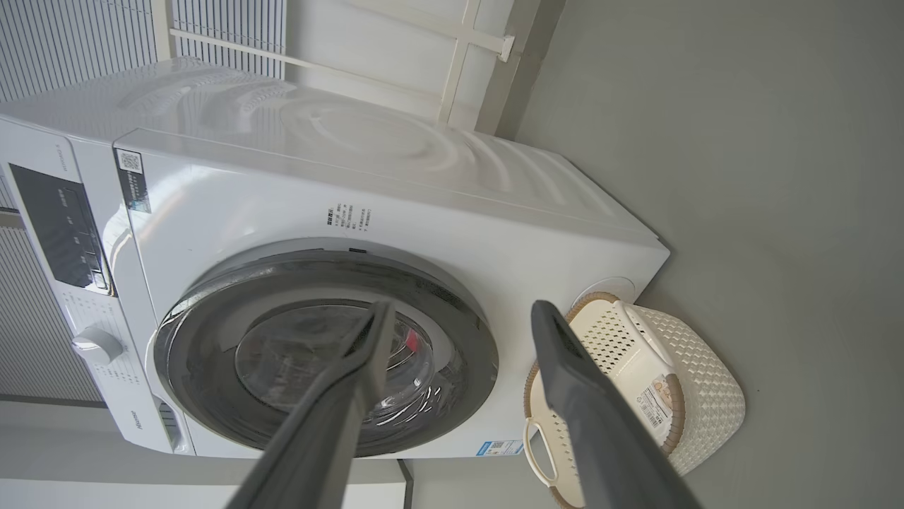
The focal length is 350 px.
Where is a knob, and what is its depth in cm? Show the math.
Position in the image: (95, 347)
Edges: (82, 330), (112, 360)
Apparent size = √((112 − 82)² + (360 − 330)²) = 42 px
True size ≈ 5.7 cm
Depth = focal length × true size / apparent size = 350 × 5.7 / 42 = 47.5 cm
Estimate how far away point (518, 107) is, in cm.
118.7
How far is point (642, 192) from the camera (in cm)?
63.5
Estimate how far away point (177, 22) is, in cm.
112.9
